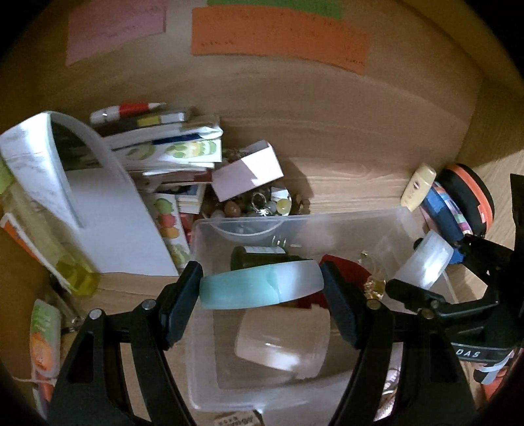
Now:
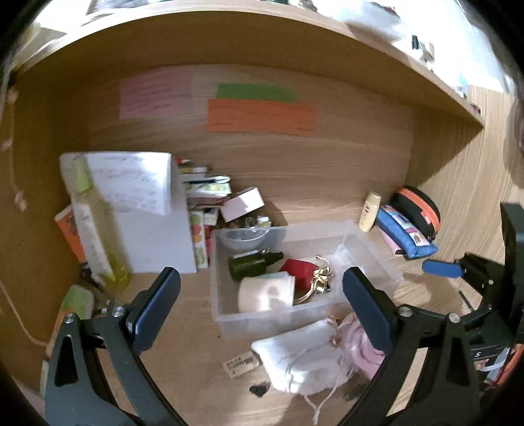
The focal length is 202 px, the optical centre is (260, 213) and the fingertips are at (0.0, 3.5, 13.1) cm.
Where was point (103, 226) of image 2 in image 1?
[41, 229]
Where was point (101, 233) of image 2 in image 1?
[38, 239]
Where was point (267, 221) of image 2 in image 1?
[285, 198]
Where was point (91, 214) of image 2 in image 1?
[16, 222]
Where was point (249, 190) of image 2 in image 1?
[258, 150]
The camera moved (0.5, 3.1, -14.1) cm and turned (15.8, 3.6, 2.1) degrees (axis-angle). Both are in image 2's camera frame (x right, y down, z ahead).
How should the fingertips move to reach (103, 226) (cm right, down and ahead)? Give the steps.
In image 1: (41, 229)
Lens distortion: too large to triangulate
Depth ≈ 22.9 cm
Right of the camera ≈ -23.1 cm
Down from the camera ≈ 2.0 cm
From the fingertips = (right, down, depth) - fingertips = (-23.1, 2.0, 22.9) - (0.0, 3.5, 13.1) = (-23.1, -1.5, 9.8) cm
Would the fingertips close on that exact spot? no
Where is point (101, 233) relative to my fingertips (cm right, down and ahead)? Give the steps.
In image 1: (38, 239)
Lens distortion: too large to triangulate
Depth ≈ 22.1 cm
Right of the camera ≈ -22.9 cm
Down from the camera ≈ 2.9 cm
From the fingertips = (right, down, depth) - fingertips = (-22.9, 2.9, 22.1) - (0.0, 3.5, 13.1) = (-22.9, -0.6, 9.0) cm
Would the fingertips close on that exact spot? no
